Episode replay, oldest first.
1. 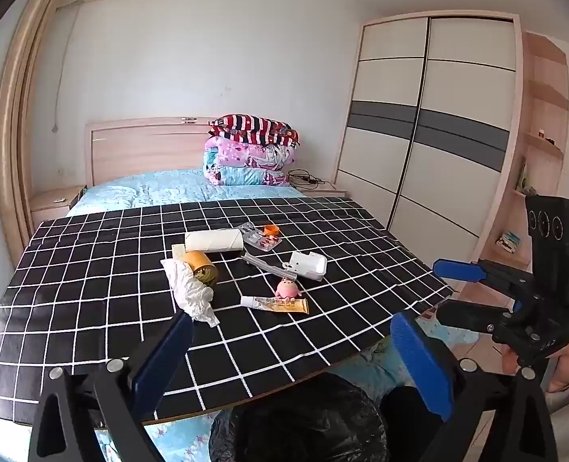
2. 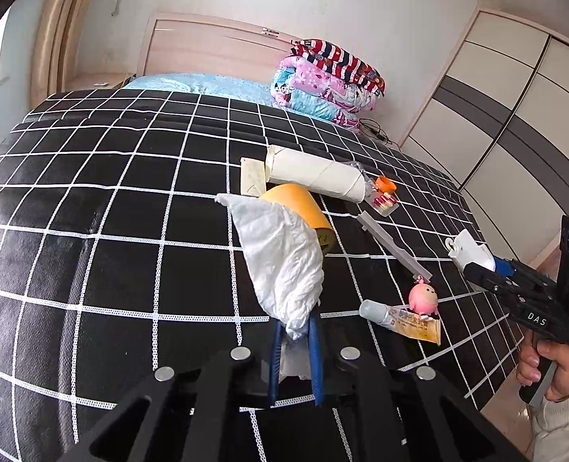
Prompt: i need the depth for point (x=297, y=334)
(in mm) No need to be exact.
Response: 96

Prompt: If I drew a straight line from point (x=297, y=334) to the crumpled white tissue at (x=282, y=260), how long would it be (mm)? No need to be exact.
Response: 32

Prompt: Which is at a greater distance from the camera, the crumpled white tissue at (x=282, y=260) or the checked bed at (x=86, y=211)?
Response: checked bed

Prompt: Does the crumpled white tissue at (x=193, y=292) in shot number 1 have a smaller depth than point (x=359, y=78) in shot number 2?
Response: yes

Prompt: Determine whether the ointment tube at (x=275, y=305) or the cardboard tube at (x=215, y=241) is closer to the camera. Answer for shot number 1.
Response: ointment tube

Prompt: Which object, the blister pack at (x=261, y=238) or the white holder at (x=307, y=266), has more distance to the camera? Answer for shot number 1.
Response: blister pack

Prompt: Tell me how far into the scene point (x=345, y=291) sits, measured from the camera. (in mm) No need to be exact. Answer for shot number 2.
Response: 176

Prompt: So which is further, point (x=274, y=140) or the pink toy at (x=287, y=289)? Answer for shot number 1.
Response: point (x=274, y=140)

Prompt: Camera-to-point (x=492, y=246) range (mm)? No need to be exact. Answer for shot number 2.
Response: 1269

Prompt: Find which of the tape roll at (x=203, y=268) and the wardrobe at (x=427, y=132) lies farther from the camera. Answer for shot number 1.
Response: wardrobe

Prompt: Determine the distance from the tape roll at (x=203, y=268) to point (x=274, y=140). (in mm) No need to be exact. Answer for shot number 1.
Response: 1567

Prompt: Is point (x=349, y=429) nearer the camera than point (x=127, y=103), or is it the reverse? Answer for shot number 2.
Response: point (x=349, y=429)

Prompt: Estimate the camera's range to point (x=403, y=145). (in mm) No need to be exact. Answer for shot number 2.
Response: 2108

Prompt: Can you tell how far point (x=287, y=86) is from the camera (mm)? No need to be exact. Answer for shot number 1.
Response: 1945

